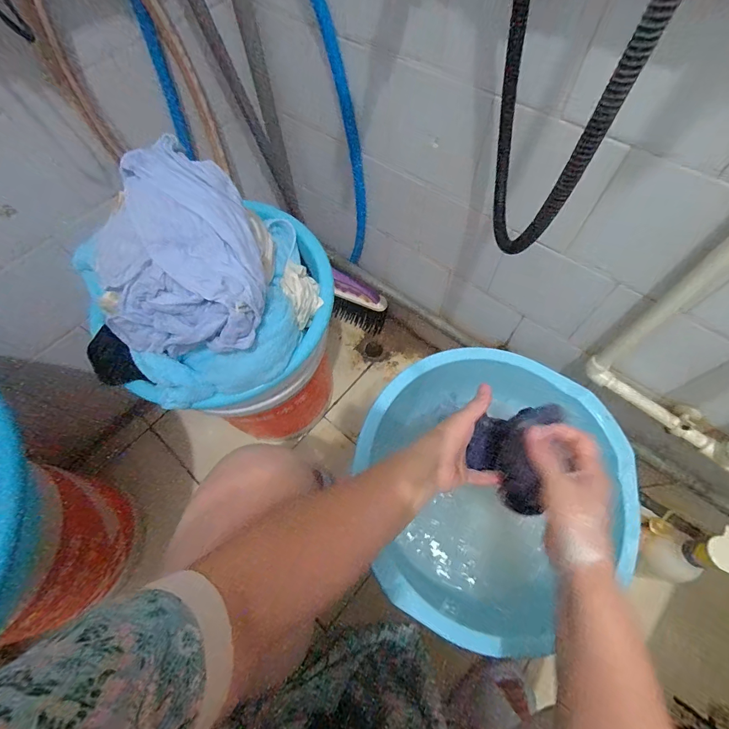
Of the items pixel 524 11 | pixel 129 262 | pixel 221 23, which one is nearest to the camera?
pixel 524 11

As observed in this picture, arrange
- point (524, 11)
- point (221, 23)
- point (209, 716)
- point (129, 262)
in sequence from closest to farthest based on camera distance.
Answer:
point (209, 716) < point (524, 11) < point (129, 262) < point (221, 23)

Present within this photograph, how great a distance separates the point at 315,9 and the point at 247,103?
0.206 m

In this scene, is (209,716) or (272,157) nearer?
(209,716)

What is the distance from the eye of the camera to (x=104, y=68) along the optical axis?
49.2 centimetres

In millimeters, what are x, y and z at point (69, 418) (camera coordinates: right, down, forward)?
(-569, 104, 697)

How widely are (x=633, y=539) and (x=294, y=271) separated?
0.536m

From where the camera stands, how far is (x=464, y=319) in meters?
0.748

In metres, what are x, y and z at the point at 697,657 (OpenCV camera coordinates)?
(0.583, 0.512, 0.661)

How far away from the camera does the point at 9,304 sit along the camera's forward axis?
514 millimetres

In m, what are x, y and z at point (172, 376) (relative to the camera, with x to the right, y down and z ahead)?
(-0.239, 0.014, 0.450)

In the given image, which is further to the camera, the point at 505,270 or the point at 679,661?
the point at 679,661

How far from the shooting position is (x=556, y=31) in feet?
1.081

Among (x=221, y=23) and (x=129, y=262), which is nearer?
(x=129, y=262)

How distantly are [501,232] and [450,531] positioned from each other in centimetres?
40.8

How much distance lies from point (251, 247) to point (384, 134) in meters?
0.300

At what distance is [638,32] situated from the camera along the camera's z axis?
0.650 ft

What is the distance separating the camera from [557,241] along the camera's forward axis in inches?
18.87

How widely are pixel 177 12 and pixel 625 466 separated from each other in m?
0.838

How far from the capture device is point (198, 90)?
0.558 metres

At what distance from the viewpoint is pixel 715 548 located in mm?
512

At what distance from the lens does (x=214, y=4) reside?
0.485 m

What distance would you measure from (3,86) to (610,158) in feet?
2.117
